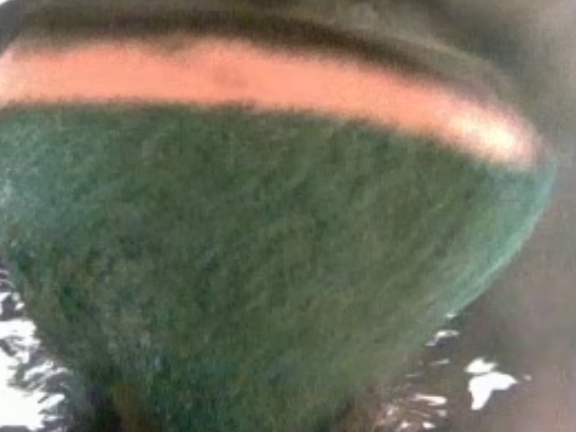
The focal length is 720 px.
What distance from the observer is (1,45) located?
81mm

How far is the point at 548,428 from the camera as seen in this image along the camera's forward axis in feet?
0.386

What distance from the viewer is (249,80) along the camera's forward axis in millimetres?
67

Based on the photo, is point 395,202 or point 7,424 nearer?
point 395,202

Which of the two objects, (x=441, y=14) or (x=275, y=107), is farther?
(x=441, y=14)

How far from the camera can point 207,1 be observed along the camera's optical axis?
81 millimetres

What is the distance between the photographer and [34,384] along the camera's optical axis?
10.2 centimetres

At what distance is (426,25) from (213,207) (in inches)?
1.47

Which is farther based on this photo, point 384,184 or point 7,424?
point 7,424

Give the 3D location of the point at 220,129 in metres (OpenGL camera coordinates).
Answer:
(-0.006, 0.008, -0.066)

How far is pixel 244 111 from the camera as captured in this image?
66mm

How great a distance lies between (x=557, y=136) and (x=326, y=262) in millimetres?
43

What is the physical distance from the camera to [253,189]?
2.65 inches

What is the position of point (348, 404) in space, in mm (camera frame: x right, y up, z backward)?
(6, -20, -79)

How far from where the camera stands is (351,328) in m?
0.074

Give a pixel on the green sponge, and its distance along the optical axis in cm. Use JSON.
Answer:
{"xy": [260, 278], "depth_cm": 7.0}

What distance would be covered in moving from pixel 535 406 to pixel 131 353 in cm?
6.9
